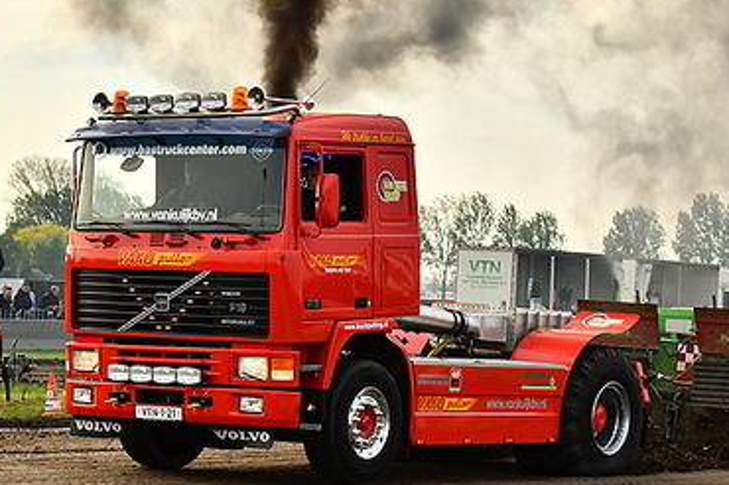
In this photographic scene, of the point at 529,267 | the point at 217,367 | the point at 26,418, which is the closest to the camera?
the point at 217,367

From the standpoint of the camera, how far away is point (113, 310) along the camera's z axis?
12153 millimetres

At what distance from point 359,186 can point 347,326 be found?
126 cm

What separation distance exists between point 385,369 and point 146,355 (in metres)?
2.12

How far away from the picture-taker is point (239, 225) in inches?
461

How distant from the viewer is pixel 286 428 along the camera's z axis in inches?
459

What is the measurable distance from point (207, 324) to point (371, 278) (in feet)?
5.11

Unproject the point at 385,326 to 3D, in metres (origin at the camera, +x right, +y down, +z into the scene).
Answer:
(0.18, 0.74, 12.55)

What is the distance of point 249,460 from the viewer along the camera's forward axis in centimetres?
1462

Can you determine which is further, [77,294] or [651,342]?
[651,342]

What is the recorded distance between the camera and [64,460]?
13724mm

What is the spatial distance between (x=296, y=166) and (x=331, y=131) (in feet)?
1.98

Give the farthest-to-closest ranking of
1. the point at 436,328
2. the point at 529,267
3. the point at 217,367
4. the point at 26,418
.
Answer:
1. the point at 529,267
2. the point at 26,418
3. the point at 436,328
4. the point at 217,367

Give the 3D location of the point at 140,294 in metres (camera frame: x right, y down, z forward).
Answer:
(-1.92, 0.45, 12.00)

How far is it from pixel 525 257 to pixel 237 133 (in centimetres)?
3507

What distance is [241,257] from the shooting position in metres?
11.7

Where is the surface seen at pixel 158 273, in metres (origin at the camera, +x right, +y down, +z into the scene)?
(-1.75, 0.26, 11.90)

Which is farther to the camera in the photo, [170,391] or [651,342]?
[651,342]

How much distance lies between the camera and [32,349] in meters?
33.7

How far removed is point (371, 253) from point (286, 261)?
1.13 m

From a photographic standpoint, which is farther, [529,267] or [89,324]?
[529,267]

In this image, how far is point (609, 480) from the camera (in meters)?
14.3

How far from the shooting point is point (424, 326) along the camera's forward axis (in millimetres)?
14134
